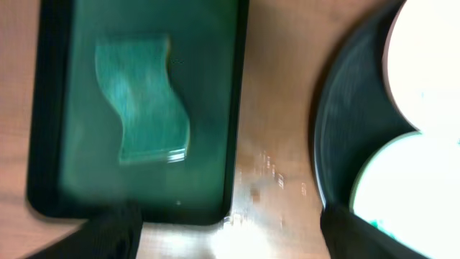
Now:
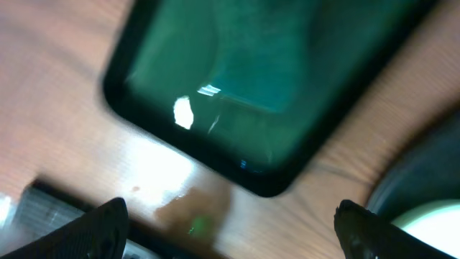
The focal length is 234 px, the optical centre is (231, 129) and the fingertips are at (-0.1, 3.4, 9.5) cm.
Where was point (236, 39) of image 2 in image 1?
[128, 110]
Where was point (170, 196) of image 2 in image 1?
out of view
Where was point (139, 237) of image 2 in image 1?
out of view
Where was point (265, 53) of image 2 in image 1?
[152, 110]
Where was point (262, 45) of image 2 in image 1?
[147, 107]
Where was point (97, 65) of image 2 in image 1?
[22, 186]
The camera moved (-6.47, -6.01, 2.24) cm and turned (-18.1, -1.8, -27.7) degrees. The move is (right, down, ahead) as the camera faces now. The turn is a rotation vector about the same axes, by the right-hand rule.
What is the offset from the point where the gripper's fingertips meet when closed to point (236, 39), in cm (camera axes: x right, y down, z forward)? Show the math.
In image 1: (128, 110)
Lens distortion: small
With the camera's turn undone = (128, 110) rotated by (18.1, 1.8, 27.7) degrees = (167, -16)
Shift in x = 167 - 236 = -69 px
Pixels from centre = 167 - 231 = -64 px
Depth = (focal length · move right - pixels from centre · move ahead) / shift = (234 · (-6.47) - (-64) · 2.24) / (-69) = (-1513.98 - (-143.36)) / (-69) = -1370.62 / (-69) = 19.9 cm
Right of the camera = (x - centre x) · depth / focal length = (236 - 231) · 19.9 / 234 = 0.4 cm
Down from the camera = (y - centre y) · depth / focal length = (39 - 129) · 19.9 / 234 = -7.7 cm
From the fingertips = (right, down, depth) - fingertips = (0.4, -7.7, 19.9) - (-0.1, 3.4, 9.5) = (0.5, -11.1, 10.4) cm
Between the fingers? no
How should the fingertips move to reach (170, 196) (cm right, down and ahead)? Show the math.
In image 1: out of view, so can't triangulate
Estimated depth ≈ 27.3 cm
Right of the camera = (x - centre x) · depth / focal length = (170 - 231) · 27.3 / 234 = -7.1 cm
Down from the camera = (y - centre y) · depth / focal length = (196 - 129) · 27.3 / 234 = 7.8 cm
From the fingertips = (right, down, depth) - fingertips = (-7.1, 7.8, 27.3) - (-0.1, 3.4, 9.5) = (-7.0, 4.4, 17.8) cm
Between the fingers? no
